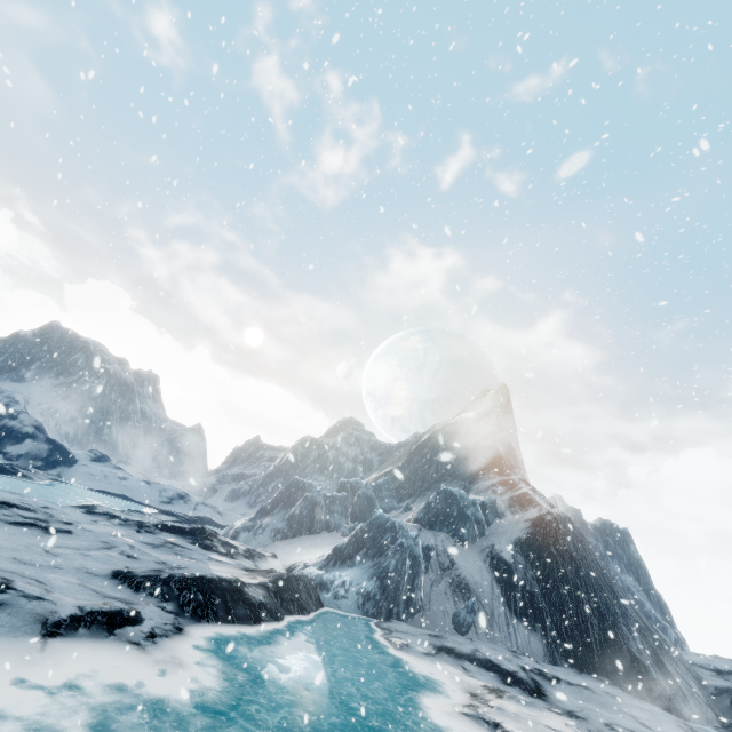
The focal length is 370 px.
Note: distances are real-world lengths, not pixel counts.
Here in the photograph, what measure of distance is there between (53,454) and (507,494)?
55485mm

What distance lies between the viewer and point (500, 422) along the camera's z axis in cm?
5716

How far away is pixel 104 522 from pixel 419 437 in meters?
45.5

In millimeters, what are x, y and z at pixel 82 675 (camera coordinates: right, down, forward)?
(-5447, 5954, 7043)

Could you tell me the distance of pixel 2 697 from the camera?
5883 millimetres

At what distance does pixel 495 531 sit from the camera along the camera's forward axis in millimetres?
32219

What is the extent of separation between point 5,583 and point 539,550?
31398 millimetres

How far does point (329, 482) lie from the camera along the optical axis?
79062 mm

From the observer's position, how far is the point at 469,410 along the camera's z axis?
63750mm

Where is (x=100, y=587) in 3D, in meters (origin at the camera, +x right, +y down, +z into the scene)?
(-8.28, 6.89, 11.40)

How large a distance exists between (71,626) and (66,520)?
1238 centimetres

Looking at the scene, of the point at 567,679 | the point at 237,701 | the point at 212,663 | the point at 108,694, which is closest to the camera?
the point at 108,694

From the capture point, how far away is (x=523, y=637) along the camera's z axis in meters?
22.7

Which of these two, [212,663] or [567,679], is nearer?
[212,663]

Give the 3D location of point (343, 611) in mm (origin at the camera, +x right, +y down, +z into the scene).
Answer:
(-1218, 13396, 19984)

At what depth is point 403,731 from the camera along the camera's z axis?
923 cm

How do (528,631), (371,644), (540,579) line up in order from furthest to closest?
(540,579), (528,631), (371,644)

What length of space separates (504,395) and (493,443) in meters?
14.8

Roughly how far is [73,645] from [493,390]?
6325 cm

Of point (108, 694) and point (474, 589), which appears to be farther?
point (474, 589)

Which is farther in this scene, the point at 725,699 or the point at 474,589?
the point at 725,699

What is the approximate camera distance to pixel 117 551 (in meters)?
15.2

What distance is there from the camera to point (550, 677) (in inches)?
709
